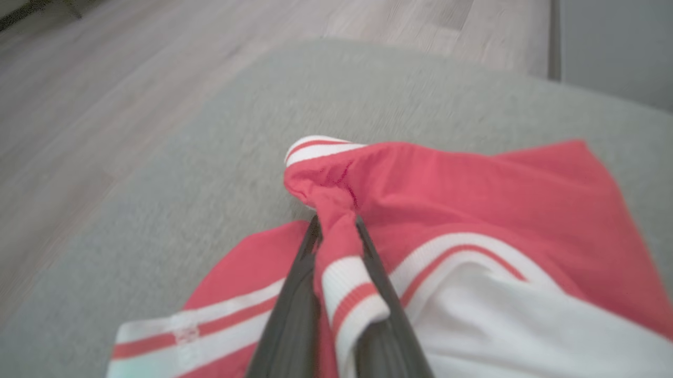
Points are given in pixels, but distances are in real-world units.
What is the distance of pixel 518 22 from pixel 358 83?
4.056 feet

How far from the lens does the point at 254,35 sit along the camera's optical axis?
0.951 meters

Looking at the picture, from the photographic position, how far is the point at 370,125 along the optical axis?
18.9 cm

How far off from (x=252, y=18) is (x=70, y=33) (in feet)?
2.592

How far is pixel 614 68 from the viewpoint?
364mm

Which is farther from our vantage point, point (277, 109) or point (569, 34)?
point (569, 34)

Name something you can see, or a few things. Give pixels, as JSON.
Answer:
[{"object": "garment", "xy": [473, 210]}]

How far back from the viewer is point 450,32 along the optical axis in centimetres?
95.1

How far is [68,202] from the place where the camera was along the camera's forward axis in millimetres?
595

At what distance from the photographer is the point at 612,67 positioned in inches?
14.48

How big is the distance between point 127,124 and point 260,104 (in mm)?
766

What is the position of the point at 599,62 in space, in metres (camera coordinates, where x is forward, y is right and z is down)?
(0.402, 0.440, -0.232)

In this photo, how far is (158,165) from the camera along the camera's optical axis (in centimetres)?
18.0

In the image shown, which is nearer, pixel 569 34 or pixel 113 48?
pixel 569 34

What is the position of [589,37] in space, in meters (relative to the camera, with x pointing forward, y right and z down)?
(0.454, 0.478, -0.309)

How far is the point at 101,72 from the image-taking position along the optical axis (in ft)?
2.811

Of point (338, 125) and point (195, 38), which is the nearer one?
point (338, 125)

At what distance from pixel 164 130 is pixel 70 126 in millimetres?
313
